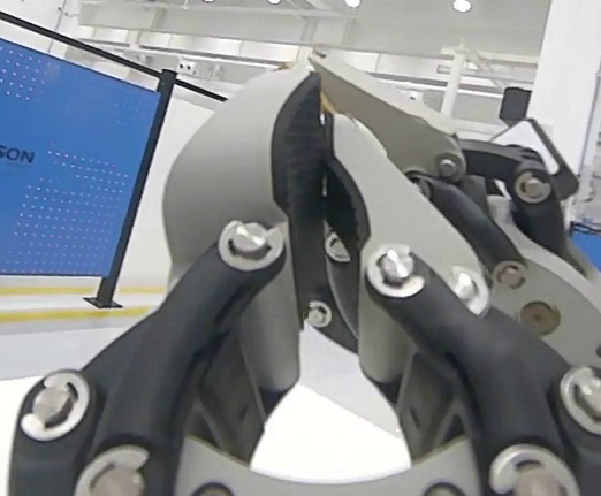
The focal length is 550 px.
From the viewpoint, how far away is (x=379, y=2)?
7.697 m

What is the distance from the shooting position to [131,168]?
2.663 metres

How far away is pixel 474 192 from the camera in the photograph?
0.494ft

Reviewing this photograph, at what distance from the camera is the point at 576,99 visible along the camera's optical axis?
5382 mm

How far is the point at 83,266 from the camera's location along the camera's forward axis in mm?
2656

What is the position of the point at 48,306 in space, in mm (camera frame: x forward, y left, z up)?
(2504, 1061, -239)

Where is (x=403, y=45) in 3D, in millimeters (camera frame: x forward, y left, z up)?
(7627, -1494, 2923)

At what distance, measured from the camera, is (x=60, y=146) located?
92.80 inches

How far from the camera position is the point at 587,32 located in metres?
5.304

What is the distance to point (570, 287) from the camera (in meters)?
0.149

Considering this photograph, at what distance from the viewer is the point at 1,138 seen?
216.4 cm

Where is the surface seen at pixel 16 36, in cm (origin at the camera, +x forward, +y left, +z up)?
(210.7, 112.1, 81.7)

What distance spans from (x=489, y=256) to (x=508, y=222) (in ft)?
0.036
